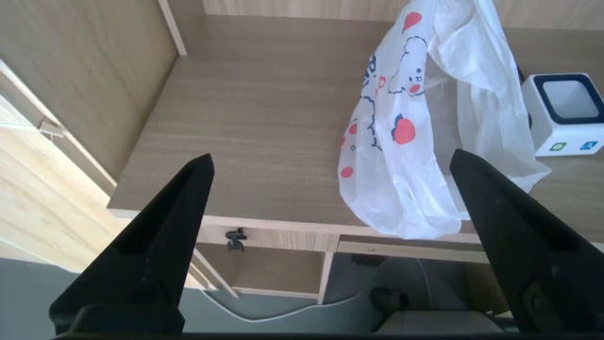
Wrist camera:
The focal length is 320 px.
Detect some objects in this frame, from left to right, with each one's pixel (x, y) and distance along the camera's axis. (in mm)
- white plastic bag: [444, 78]; 514 mm
- white square electronic device: [566, 110]; 444 mm

